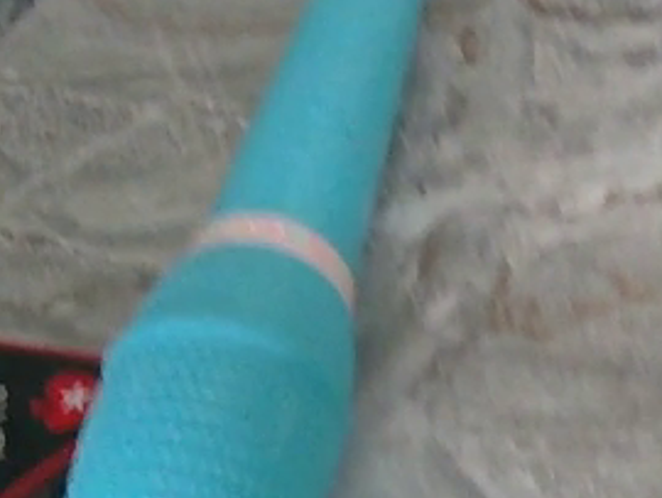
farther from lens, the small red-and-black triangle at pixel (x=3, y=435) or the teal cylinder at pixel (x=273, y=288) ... the small red-and-black triangle
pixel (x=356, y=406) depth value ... 20.4 cm
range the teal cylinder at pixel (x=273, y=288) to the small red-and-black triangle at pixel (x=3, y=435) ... 7.3 cm
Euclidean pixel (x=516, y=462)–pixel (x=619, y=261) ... 6.0 cm
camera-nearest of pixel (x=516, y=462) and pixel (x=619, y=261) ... pixel (x=516, y=462)
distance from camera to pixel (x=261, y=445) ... 15.7 cm
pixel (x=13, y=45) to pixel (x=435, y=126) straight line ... 15.8 cm
